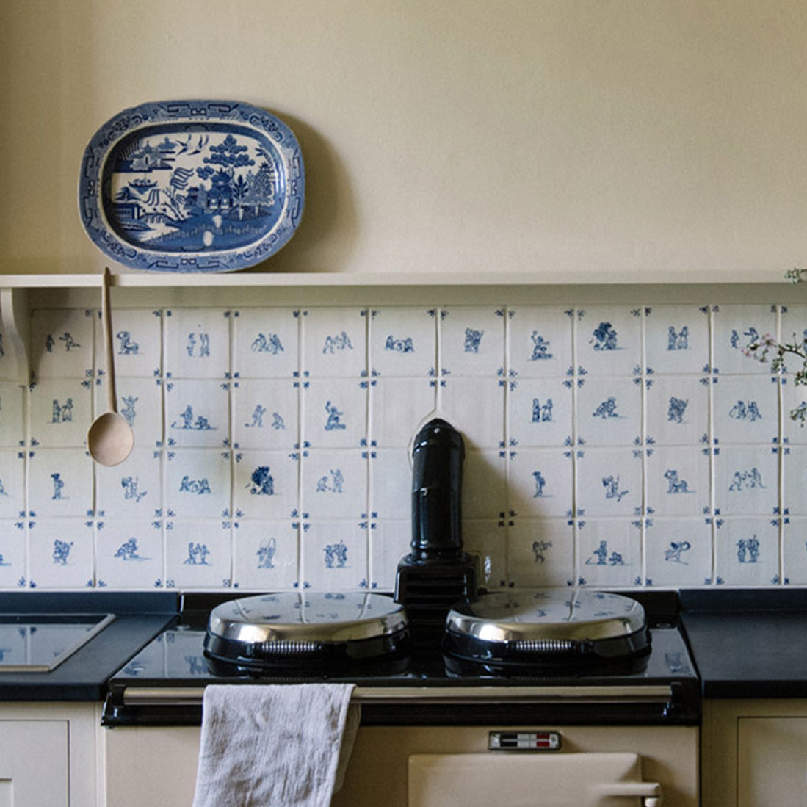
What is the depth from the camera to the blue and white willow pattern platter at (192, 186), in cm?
213.9
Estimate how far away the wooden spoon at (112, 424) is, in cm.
213.9
